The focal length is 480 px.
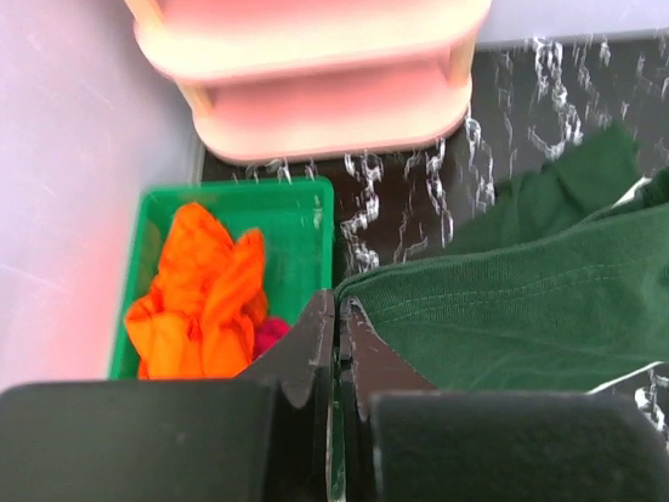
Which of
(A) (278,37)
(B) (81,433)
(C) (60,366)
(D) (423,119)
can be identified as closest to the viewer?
(B) (81,433)

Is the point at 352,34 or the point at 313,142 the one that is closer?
the point at 352,34

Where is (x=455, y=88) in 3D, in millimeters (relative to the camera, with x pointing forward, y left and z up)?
(635, -165, 222)

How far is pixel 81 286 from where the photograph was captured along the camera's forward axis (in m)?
0.483

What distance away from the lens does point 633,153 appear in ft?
1.911

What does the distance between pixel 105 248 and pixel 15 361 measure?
15.9cm

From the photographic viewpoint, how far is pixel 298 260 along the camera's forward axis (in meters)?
0.609

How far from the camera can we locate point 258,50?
485mm

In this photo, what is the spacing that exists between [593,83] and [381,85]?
29.8 centimetres

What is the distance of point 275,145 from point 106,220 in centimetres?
23.5

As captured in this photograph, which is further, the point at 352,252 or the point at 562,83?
the point at 562,83

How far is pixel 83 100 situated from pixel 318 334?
1.627 feet

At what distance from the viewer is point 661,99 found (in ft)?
2.050

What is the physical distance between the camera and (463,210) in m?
0.605

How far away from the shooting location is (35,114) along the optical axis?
1.397 ft

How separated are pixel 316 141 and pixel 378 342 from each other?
56.3 centimetres

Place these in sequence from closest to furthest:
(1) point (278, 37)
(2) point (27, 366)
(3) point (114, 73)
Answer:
(2) point (27, 366) → (1) point (278, 37) → (3) point (114, 73)

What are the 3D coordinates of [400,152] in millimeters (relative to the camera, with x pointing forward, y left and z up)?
(647, -90, 136)

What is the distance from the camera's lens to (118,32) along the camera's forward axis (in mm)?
557

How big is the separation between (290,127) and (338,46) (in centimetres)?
19.2

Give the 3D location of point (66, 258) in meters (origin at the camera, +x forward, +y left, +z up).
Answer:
(0.460, 0.259, -0.007)

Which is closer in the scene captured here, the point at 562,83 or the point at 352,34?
the point at 352,34

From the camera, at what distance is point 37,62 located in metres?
0.429
